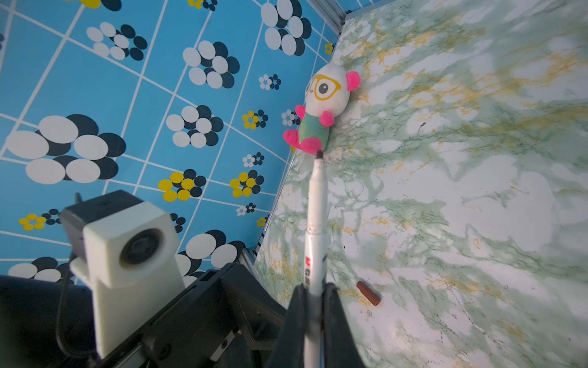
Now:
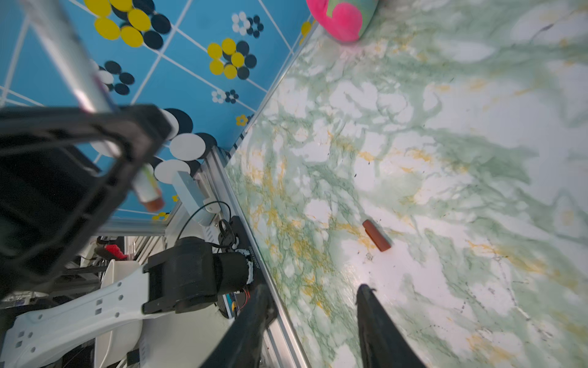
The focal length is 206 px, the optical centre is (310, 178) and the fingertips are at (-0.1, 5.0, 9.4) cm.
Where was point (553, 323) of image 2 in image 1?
[499, 331]
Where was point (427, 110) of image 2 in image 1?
[376, 188]
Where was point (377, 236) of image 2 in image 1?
[369, 293]
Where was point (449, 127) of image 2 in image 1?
[391, 197]
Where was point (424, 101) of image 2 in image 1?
[373, 183]
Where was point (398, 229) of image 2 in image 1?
[382, 283]
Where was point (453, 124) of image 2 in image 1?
[393, 194]
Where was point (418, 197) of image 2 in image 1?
[387, 253]
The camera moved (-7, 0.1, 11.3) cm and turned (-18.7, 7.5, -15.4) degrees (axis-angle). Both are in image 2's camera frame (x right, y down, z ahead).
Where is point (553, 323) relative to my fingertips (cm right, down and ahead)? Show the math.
Same point in image 1: (499, 331)
Lens distortion: small
Without the rotation = (499, 331) rotated by (18.7, -7.5, 15.4) degrees = (401, 266)
Shift in x = 401 - 553 = -152 px
Pixels from centre = 401 - 310 = 91 px
Depth = (focal length * move right - pixels from centre * move ahead) / shift = (206 * (-7) - 91 * 11.3) / (-152) = (-1442 - 1028.3) / (-152) = -2470.3 / (-152) = 16.3 cm
Right of the camera: about 19.4 cm
Down from the camera: about 11.0 cm
Offset = (right, down, depth) - fingertips = (19.4, 11.0, 16.3) - (-0.1, 5.0, 9.4) = (19.5, 6.0, 6.9) cm
If I closed now, would that point be between the fingertips? no
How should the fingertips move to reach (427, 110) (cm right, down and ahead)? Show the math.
Same point in image 1: (376, 188)
Lens distortion: small
Without the rotation = (376, 188) rotated by (18.7, -7.5, 15.4) degrees = (353, 135)
Shift in x = 353 - 427 = -74 px
Pixels from centre = 353 - 310 = 43 px
Depth = (focal length * move right - pixels from centre * move ahead) / shift = (206 * (-7) - 43 * 11.3) / (-74) = (-1442 - 485.9) / (-74) = -1927.9 / (-74) = 26.1 cm
Right of the camera: about 14.8 cm
Down from the camera: about -8.2 cm
Offset = (right, down, depth) - fingertips = (14.8, -8.2, 26.1) - (-0.1, 5.0, 9.4) = (14.9, -13.2, 16.7) cm
If I closed now, would that point be between the fingertips? no
